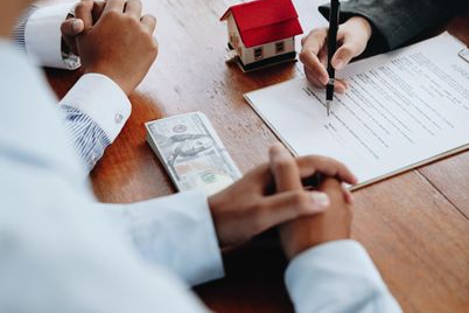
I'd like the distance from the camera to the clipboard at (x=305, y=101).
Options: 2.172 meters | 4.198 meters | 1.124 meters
1.124 meters
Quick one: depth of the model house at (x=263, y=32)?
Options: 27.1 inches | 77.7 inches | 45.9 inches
45.9 inches
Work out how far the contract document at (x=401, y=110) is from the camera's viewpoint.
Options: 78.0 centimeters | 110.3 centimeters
110.3 centimeters
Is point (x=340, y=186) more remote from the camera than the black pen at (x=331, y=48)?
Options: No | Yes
No
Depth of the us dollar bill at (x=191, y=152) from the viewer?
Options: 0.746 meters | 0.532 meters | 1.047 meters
1.047 meters
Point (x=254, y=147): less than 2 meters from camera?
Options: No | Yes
Yes
